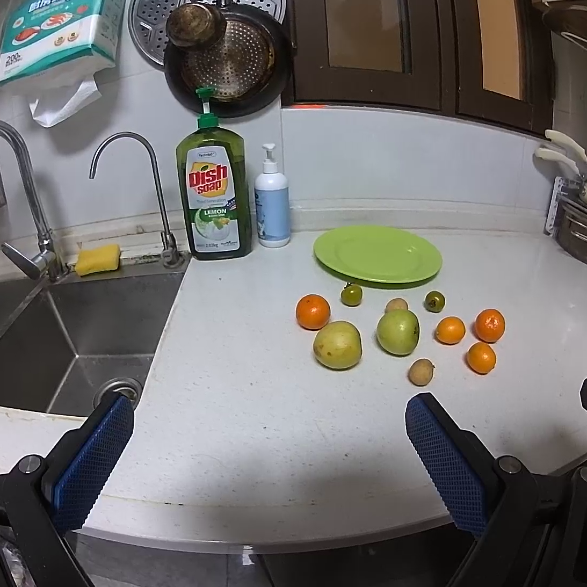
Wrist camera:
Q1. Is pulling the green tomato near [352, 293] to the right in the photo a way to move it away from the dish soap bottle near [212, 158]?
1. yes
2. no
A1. 1

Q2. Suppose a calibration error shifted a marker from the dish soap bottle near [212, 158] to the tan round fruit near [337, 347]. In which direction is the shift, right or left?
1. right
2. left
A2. 1

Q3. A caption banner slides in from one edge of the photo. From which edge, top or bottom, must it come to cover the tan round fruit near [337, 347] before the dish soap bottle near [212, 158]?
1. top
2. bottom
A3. 2

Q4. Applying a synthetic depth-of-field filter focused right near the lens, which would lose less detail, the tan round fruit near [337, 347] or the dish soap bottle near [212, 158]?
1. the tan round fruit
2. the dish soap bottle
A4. 1

